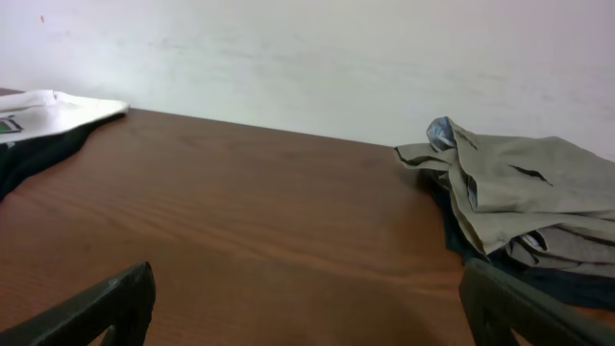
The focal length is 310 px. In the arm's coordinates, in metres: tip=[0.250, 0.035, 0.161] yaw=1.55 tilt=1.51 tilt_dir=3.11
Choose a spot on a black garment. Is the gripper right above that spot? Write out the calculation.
Black garment: at (579, 289)
Spot straight below the gripper: below the image
Error right in the image ~ 0.277 m
Error up in the image ~ 0.147 m
Image right, in the arm's axes = (cos(yaw), sin(yaw)) = (cos(1.55), sin(1.55)) = (0.021, 1.000)
Image up, in the arm's axes = (-sin(yaw), cos(yaw)) = (-1.000, 0.021)
Move = error right * image right + error up * image up = 0.277 * (0.021, 1.000) + 0.147 * (-1.000, 0.021) = (-0.141, 0.280) m
Goal = tip + move = (0.250, 0.035) + (-0.141, 0.280) = (0.109, 0.315) m
Length of the move = sqrt((-0.141)**2 + 0.280**2) = 0.313 m
Lined up (within 0.02 m)? 0.313 >= 0.02, so no
